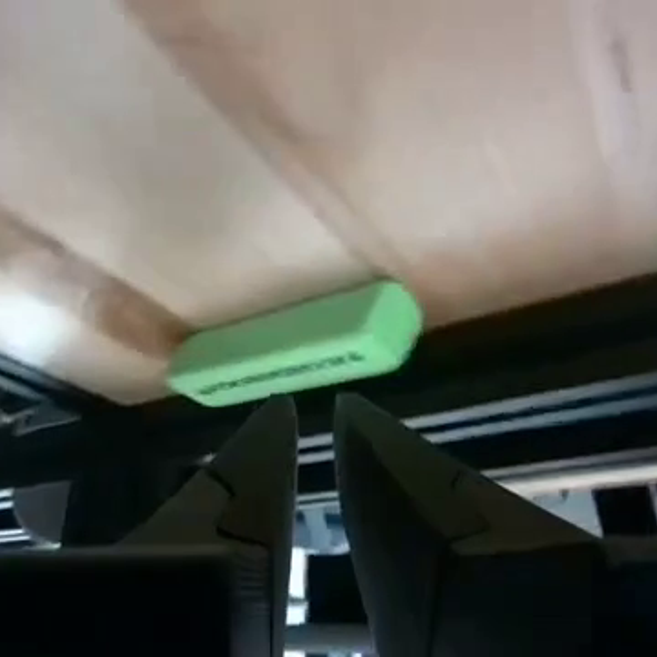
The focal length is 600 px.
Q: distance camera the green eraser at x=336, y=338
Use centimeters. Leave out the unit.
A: 12.2
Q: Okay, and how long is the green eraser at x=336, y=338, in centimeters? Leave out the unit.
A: 6.1
